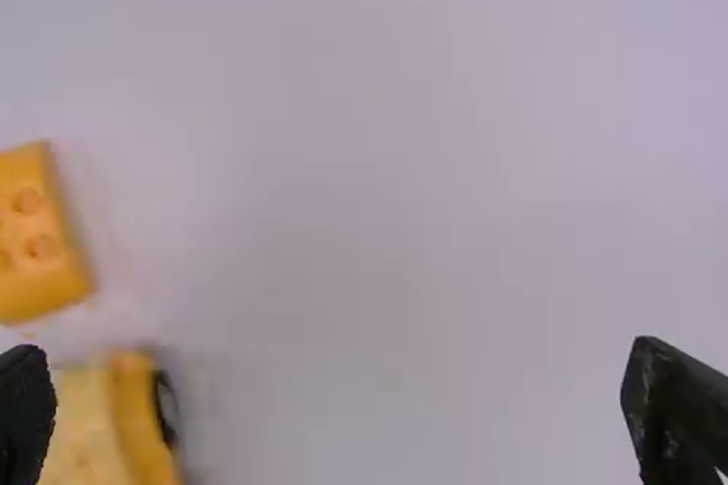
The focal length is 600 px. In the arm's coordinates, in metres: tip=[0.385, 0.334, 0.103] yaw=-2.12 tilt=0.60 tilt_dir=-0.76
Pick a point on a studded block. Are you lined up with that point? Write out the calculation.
Studded block: pixel (18, 232)
Where the gripper would land if lowered vertically: (286, 298)
Offset right in the picture ≈ -0.088 m
Offset up in the picture ≈ 0.025 m
Picture right, in the arm's axes = (cos(yaw), sin(yaw)) = (cos(-2.12), sin(-2.12)) = (-0.522, -0.853)
Picture up, in the arm's axes = (-sin(yaw), cos(yaw)) = (0.853, -0.522)
Move = offset right * picture right + offset up * picture up = -0.088 * (-0.522, -0.853) + 0.025 * (0.853, -0.522) = (0.067, 0.062) m
New position = tip + move = (0.385, 0.334) + (0.067, 0.062) = (0.452, 0.396) m
Distance to move = sqrt(0.067^2 + 0.062^2) = 0.091 m
Lined up (within 0.02 m)? 0.091 >= 0.02, so no
